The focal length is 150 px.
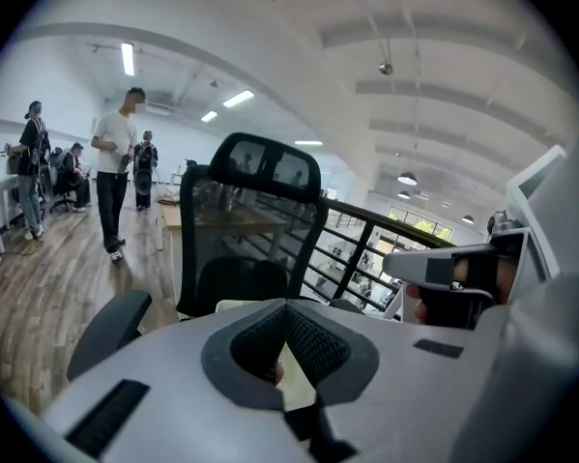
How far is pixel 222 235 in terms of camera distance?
0.426 m

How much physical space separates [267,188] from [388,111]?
4.284 meters

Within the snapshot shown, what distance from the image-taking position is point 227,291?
0.457 metres

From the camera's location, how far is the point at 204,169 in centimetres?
36.8

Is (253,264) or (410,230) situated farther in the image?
(410,230)

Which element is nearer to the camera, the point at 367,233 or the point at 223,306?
the point at 223,306

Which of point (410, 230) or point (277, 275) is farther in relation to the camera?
point (410, 230)

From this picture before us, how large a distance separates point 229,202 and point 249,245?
0.151 meters

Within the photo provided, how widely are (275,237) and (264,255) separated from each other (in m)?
0.073

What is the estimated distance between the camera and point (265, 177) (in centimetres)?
42.6

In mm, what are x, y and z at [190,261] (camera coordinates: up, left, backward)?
(-94, 302, -391)

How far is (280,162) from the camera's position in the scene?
422 millimetres

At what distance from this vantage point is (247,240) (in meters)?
0.460

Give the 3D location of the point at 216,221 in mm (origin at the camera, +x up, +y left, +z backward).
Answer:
(29, 223, -412)

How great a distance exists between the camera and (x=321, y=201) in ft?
1.731

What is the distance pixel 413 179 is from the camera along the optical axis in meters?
2.861

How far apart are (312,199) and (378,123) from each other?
4.683 m

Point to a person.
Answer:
(117, 165)
